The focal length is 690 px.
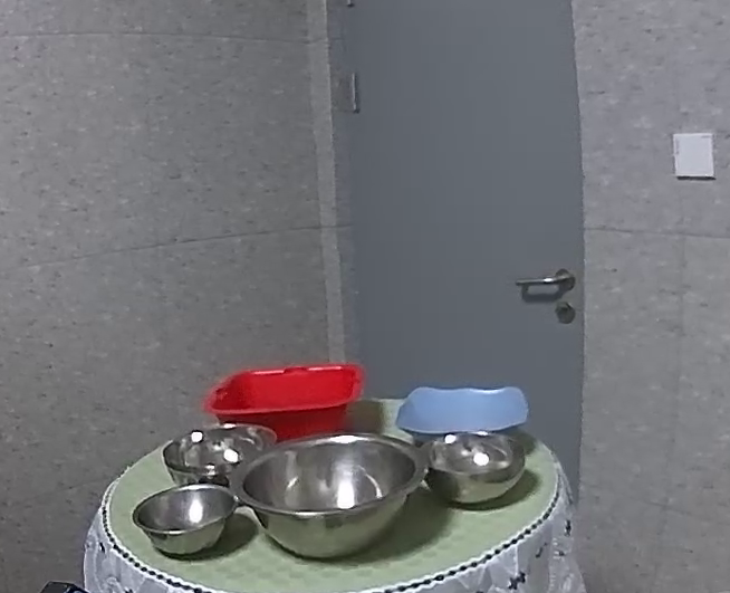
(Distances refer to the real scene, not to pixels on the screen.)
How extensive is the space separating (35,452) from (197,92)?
1.07m

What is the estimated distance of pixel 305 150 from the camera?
6.993 feet

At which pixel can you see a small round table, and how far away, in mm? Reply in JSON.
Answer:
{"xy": [497, 527], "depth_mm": 695}

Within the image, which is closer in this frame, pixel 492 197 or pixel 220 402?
pixel 220 402

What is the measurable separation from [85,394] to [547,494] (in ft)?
4.43

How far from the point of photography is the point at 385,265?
2072mm

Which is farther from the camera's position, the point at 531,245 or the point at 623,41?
the point at 531,245

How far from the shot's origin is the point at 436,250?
6.236 ft

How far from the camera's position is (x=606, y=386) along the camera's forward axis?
1.48 meters

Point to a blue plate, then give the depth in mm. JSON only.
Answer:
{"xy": [460, 410], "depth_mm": 982}

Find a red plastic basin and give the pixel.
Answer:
(287, 399)

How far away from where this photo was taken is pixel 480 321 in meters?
1.81

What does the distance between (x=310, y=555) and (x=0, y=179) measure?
1.34 meters

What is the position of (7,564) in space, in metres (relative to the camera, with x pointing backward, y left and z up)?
(-1.565, 0.961, -0.679)

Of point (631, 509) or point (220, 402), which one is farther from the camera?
point (631, 509)

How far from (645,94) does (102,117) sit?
4.307ft

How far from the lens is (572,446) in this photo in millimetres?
1631

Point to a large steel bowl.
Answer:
(332,494)

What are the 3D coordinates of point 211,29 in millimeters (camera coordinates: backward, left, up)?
(-1881, 443, 783)

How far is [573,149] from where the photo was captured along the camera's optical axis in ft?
4.98

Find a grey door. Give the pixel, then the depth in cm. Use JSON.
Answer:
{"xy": [463, 153], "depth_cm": 177.4}

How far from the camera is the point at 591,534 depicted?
155.1 cm
